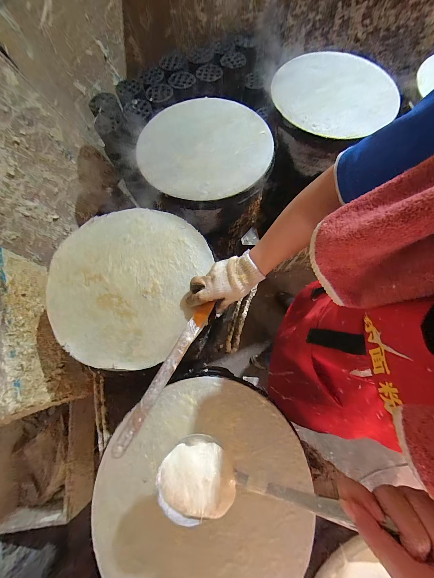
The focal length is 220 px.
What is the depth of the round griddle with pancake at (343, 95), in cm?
67.1
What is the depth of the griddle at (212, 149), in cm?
61.5
